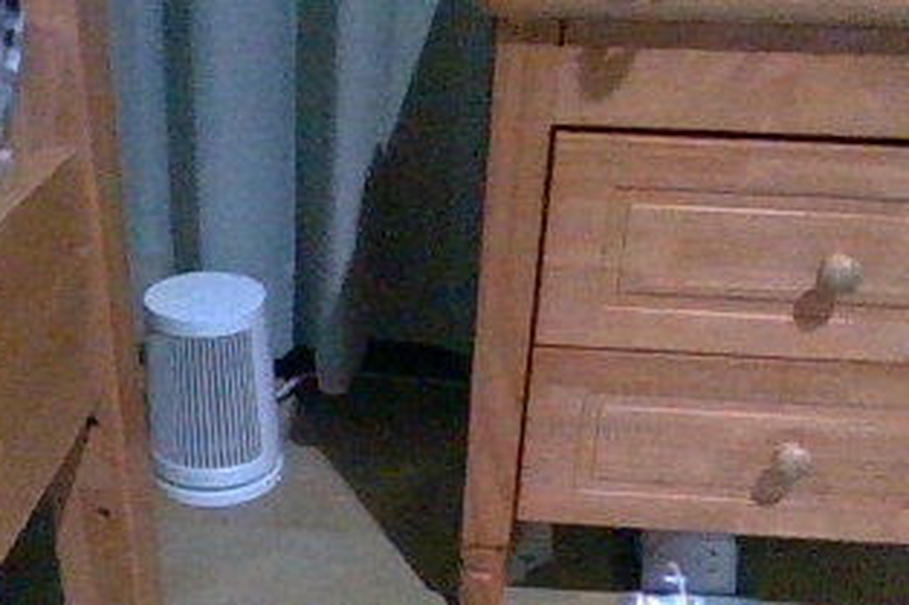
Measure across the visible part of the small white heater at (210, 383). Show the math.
Actual size ≈ 21.7 cm
Opposite edges: (201, 276), (222, 504)
Apparent size = √((222 - 201)² + (504 - 276)²) = 229 px
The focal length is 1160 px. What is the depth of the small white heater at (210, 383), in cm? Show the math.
Distance = focal length × actual size / apparent size = 1160 × 21.7 / 229 = 109.9 cm
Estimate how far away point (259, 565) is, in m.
1.022
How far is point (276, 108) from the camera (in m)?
1.111
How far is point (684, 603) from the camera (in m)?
0.978
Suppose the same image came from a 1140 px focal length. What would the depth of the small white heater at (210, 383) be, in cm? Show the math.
Distance = focal length × actual size / apparent size = 1140 × 21.7 / 229 = 108.0 cm
